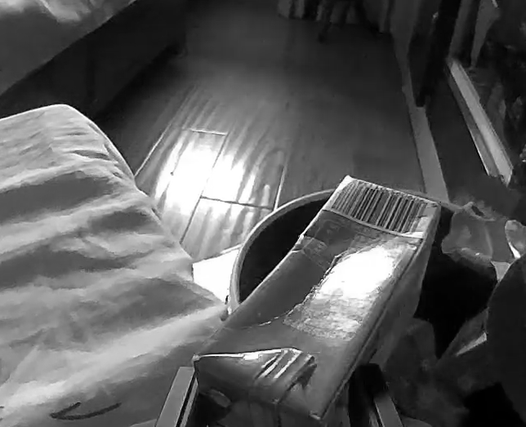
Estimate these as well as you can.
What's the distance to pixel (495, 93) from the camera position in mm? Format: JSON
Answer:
{"answer_mm": 823}
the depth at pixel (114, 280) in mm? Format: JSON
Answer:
{"answer_mm": 225}
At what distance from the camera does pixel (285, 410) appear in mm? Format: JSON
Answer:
{"answer_mm": 91}
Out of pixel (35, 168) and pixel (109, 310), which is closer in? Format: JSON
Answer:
{"answer": "pixel (109, 310)"}
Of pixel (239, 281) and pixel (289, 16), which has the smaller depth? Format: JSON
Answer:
{"answer": "pixel (239, 281)"}
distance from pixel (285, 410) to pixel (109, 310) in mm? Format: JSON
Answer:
{"answer_mm": 140}
